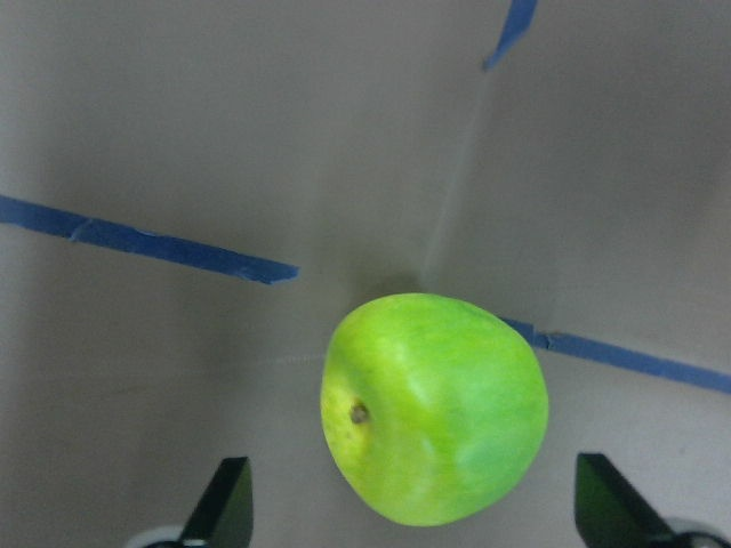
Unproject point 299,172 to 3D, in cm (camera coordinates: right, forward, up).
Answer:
(-2.7, 20.7, 4.0)

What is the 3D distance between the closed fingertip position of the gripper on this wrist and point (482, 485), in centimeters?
3.6

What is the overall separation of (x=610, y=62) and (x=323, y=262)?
0.14 metres

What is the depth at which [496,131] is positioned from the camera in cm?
21.6

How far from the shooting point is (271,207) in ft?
0.69

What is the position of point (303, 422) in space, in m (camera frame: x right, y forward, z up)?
(-0.029, 0.237, -0.066)

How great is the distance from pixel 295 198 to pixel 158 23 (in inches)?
3.03

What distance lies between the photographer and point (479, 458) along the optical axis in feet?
0.58

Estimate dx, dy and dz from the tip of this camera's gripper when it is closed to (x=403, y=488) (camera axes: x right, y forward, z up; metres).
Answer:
(0.000, 0.021, -0.015)

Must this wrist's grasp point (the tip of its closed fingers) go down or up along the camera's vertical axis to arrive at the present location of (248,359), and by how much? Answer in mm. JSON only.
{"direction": "up", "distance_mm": 22}

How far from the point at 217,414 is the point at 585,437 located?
0.588 ft

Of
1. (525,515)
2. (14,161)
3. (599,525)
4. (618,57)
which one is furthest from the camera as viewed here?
(525,515)

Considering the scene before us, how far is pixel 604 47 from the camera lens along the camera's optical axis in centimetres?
21.4

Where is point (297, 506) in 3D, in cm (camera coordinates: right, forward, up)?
(-3.3, 24.8, -10.8)

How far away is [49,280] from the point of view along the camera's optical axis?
0.20 metres

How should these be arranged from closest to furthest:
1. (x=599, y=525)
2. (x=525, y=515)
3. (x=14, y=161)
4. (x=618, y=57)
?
1. (x=599, y=525)
2. (x=14, y=161)
3. (x=618, y=57)
4. (x=525, y=515)

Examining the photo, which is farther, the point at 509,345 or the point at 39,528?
the point at 39,528

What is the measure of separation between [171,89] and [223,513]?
5.75 inches

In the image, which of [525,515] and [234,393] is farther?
[525,515]

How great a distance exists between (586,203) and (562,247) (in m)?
0.02

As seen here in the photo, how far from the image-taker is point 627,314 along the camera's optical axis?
0.822 ft

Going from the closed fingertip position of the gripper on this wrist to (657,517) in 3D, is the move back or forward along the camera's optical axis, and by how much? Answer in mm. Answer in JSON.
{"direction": "back", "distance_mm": 49}

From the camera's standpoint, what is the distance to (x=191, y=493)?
237mm

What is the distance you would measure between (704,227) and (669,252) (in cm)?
2.0

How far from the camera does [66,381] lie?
214mm

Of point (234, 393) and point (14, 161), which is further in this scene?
point (234, 393)

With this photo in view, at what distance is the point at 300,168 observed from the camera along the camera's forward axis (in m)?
0.21
